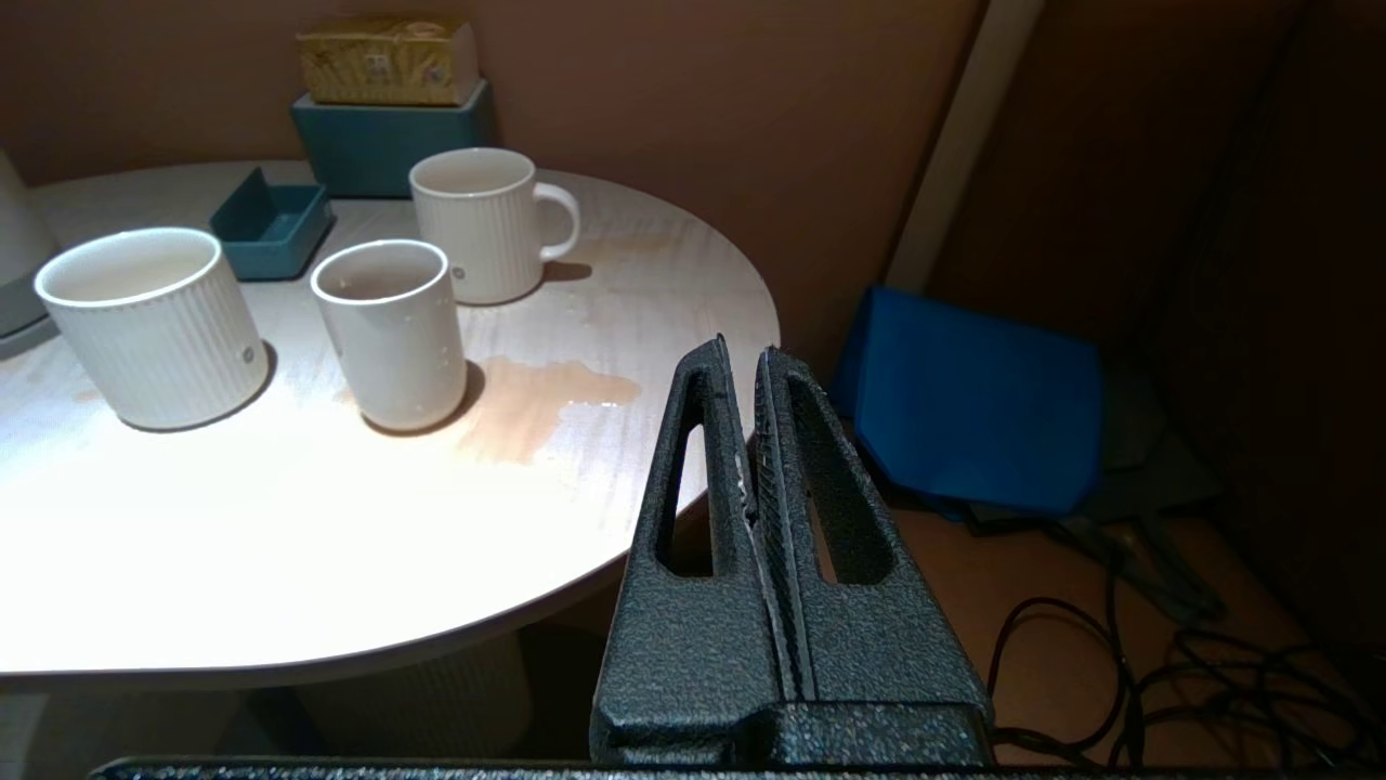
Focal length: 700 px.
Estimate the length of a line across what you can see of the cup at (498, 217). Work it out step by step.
Physical size ≈ 12.3 cm
Opposite edges: (484, 149), (516, 297)
Apparent size = √((516 − 484)² + (297 − 149)²) = 151 px
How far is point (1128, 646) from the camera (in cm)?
67.6
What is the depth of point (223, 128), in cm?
75.1
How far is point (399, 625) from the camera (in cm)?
33.1
